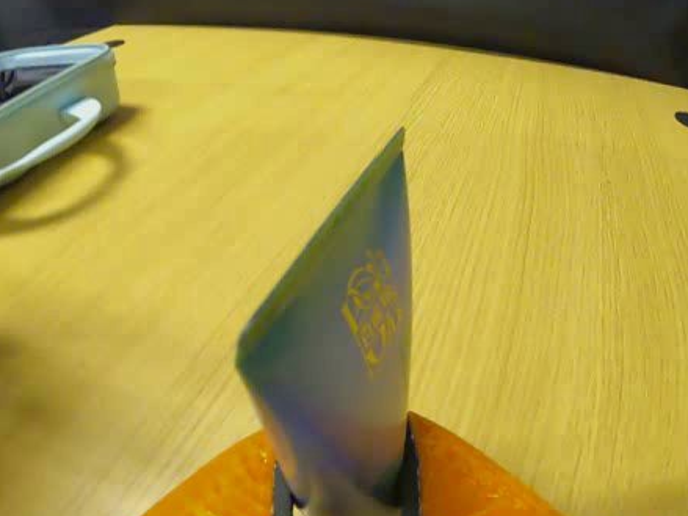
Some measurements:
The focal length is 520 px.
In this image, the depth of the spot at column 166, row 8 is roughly 70.8 cm.
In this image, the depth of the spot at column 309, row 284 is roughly 7.8 cm.
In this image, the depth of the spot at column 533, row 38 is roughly 58.8 cm.
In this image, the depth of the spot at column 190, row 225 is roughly 32.2 cm.
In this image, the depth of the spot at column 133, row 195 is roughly 34.6 cm.
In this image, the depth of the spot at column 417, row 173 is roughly 37.7 cm.
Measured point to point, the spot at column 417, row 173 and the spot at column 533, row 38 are 39.3 cm apart.
